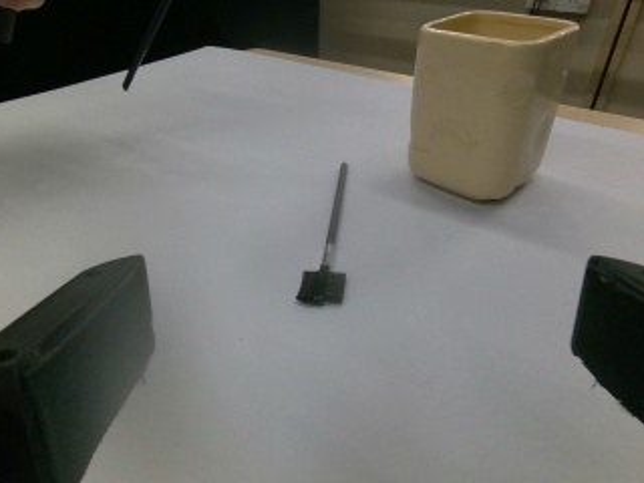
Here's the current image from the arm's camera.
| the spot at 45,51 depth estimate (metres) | 0.816 |
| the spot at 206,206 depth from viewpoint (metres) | 0.324 |
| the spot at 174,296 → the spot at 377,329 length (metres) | 0.115 |
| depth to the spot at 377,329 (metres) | 0.224 |
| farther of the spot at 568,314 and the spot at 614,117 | spot at 614,117 |
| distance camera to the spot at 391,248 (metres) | 0.276 |
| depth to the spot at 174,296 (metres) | 0.247 |
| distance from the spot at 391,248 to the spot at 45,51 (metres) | 0.862 |
